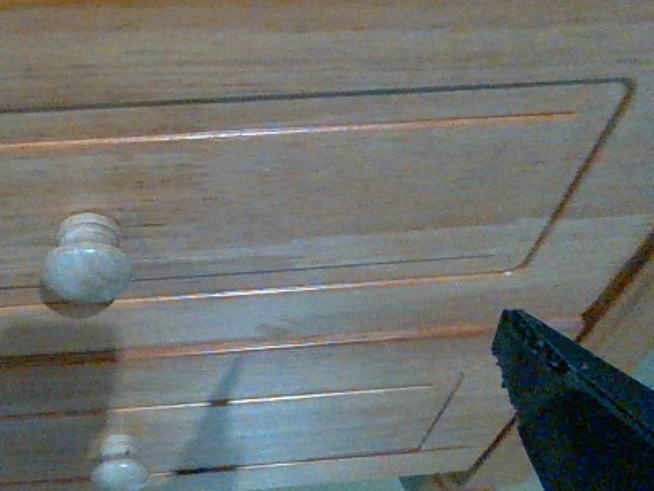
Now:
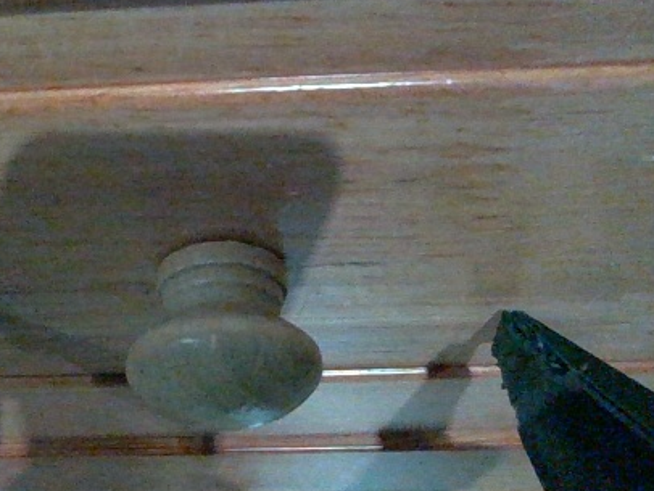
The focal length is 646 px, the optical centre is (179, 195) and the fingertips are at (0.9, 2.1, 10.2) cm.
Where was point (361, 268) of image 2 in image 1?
[156, 227]
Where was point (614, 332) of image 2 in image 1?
[299, 263]
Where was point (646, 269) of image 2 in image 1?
[296, 225]
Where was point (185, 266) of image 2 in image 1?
[69, 225]
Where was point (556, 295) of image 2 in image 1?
[259, 241]
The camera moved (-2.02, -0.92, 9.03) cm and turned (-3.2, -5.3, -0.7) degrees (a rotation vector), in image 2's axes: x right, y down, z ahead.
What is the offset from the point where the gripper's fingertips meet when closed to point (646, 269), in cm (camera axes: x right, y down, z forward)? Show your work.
Same point in image 1: (296, 225)
Lens distortion: small
With the camera's turn undone = (296, 225) rotated by (3.2, 5.3, 0.7) degrees = (359, 191)
Parallax in x = 359 - 646 = -287 px
Pixels from centre = 359 - 179 = 180 px
Depth = (focal length × move right - pixels from centre × move ahead) / parallax = (646 × (-2.02) - 180 × 9.03) / (-287) = (-1304.92 - 1625.4) / (-287) = -2930.32 / (-287) = 10.2 cm
Right of the camera = (x - centre x) × depth / focal length = (646 - 179) × 10.2 / 646 = 7.4 cm
Down from the camera = (y - centre y) × depth / focal length = (269 - 195) × 10.2 / 646 = 1.2 cm
Offset = (right, down, depth) - fingertips = (7.4, 1.2, 10.2) - (0.9, 2.1, 10.2) = (6.5, -0.9, 0.0) cm
Between the fingers? no
